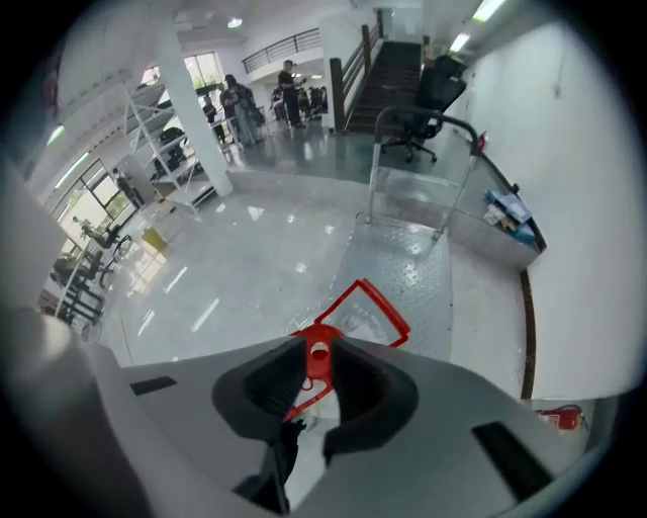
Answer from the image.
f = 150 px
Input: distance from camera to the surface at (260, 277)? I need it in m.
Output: 1.071m.
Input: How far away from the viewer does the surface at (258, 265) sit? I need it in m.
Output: 1.135m.
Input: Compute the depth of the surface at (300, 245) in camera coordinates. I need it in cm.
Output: 119.2cm.
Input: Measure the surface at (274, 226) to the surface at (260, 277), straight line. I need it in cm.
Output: 53.9cm.
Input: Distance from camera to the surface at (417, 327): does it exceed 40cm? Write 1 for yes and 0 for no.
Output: 1
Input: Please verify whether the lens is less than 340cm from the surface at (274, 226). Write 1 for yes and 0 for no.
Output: 1
